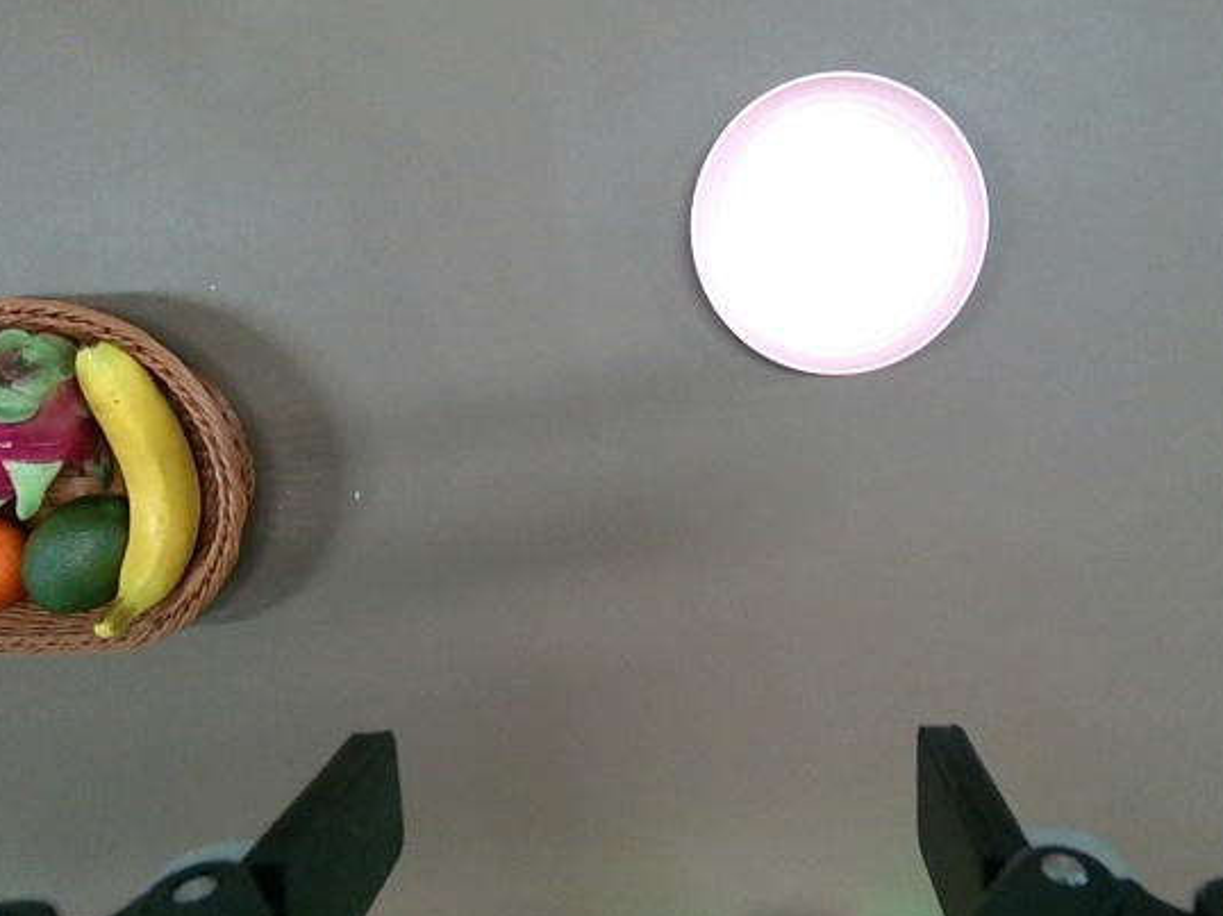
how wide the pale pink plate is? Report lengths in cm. approximately 19.5cm
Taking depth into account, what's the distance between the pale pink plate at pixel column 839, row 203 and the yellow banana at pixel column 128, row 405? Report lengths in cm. approximately 47.7cm
